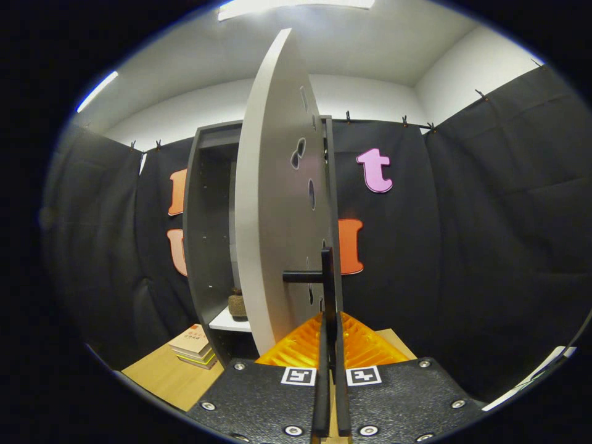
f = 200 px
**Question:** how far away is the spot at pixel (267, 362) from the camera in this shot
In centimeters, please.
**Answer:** 7.5

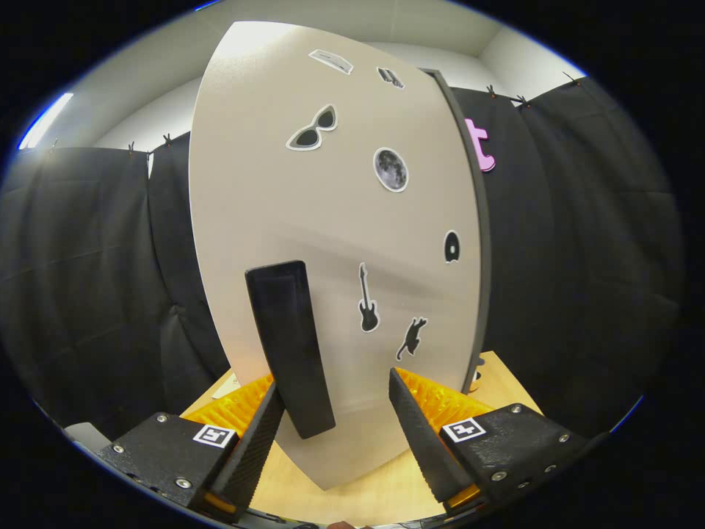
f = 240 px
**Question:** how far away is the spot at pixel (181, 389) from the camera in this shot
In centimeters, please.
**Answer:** 73.2

